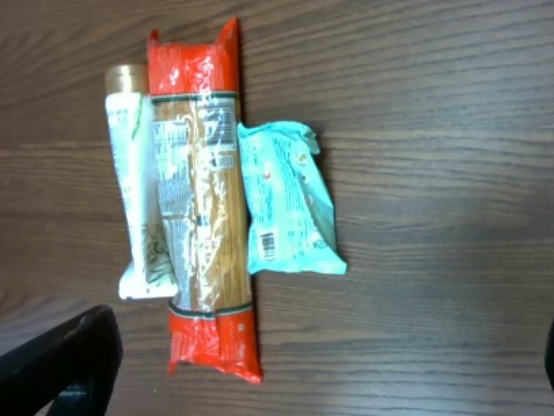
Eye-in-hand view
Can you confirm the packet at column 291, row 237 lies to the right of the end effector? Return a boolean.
False
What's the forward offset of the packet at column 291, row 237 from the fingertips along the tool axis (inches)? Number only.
9.0
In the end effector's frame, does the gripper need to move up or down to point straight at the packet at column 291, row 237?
down
